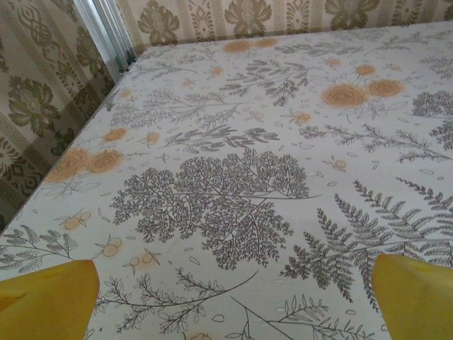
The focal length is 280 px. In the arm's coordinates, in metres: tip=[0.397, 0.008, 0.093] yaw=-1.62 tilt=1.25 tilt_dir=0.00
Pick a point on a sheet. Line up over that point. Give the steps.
Sheet: pixel (235, 189)
Where the gripper would land: (254, 335)
Error right in the image ≈ -0.008 m
Error up in the image ≈ 0.102 m
Image right, in the arm's axes = (cos(yaw), sin(yaw)) = (cos(-1.62), sin(-1.62)) = (-0.049, -0.999)
Image up, in the arm's axes = (-sin(yaw), cos(yaw)) = (0.999, -0.049)
Move = error right × image right + error up × image up = -0.008 × (-0.049, -0.999) + 0.102 × (0.999, -0.049) = (0.102, 0.003) m
Target = tip + move = (0.397, 0.008) + (0.102, 0.003) = (0.499, 0.011) m
Distance to move = √(0.102² + 0.003²) = 0.102 m
Lined up already (within 0.02 m)? 0.102 ≥ 0.02, so no
